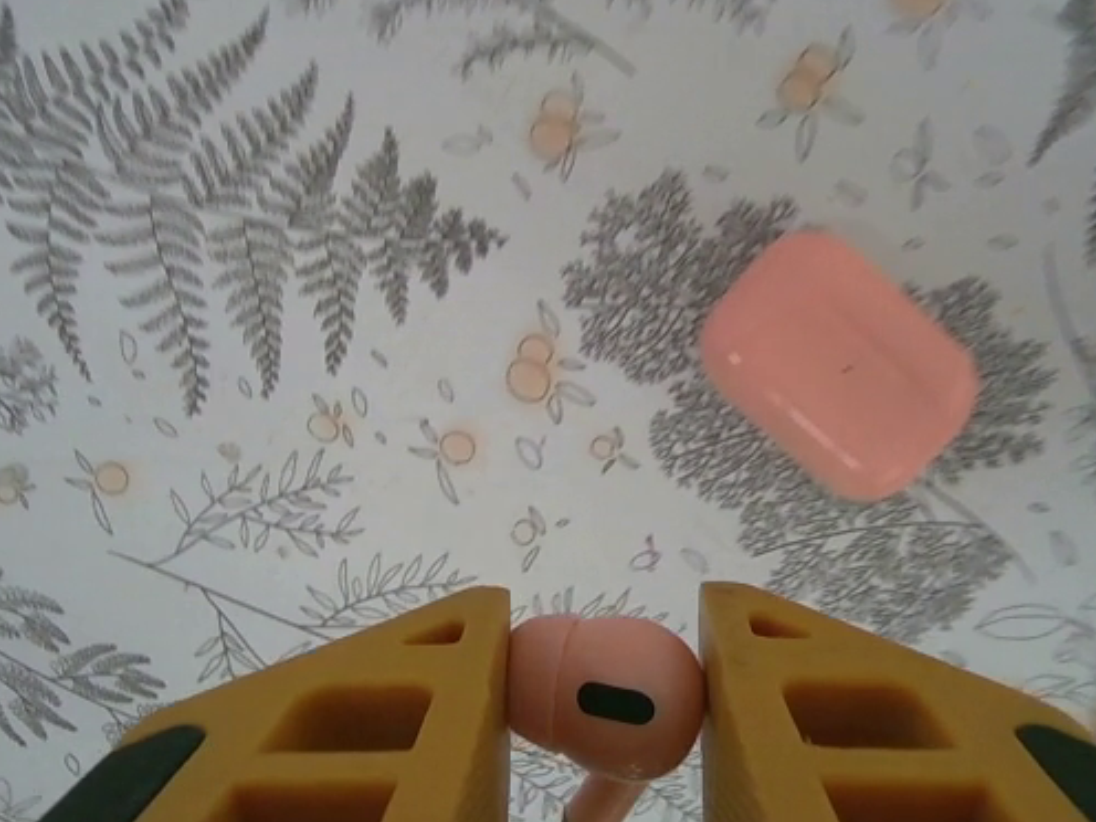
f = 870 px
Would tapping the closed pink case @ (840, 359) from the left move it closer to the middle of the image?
No
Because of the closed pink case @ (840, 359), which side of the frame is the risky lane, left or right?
Right
